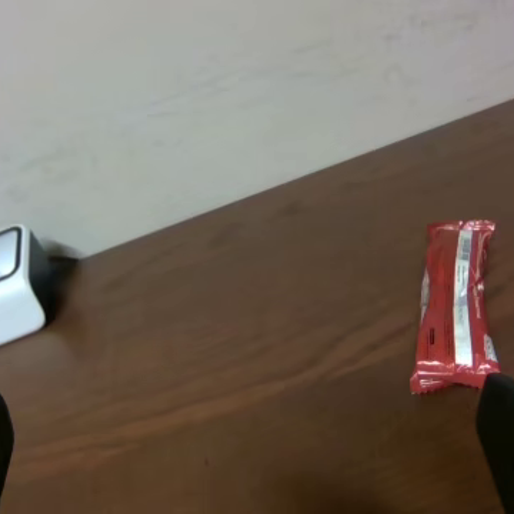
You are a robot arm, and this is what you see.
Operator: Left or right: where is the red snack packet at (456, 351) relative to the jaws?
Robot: Right.
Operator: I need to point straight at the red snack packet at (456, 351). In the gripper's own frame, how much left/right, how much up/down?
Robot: Right 13.5 cm, then down 10.0 cm.
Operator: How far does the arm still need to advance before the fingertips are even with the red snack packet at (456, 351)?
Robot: 16.2 cm.
